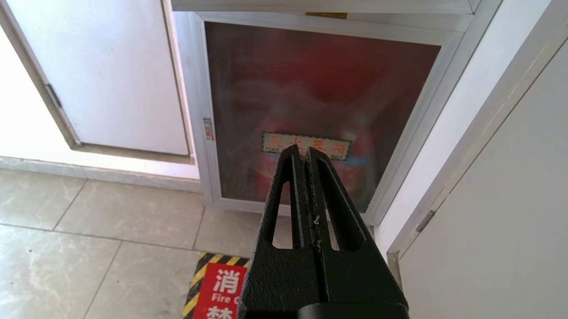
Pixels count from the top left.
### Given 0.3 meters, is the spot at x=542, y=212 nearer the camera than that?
No.

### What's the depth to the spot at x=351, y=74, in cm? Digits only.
77.4

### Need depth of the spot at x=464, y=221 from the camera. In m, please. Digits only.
0.684

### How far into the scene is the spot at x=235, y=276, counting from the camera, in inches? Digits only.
46.1

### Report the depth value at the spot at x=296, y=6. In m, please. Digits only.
0.588

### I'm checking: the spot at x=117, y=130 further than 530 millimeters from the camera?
Yes.

